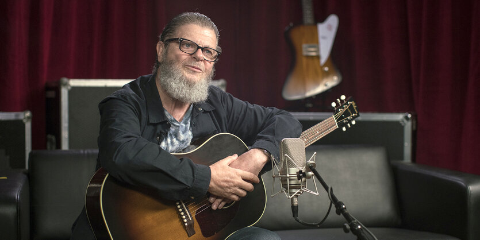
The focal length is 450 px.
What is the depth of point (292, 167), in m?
1.311
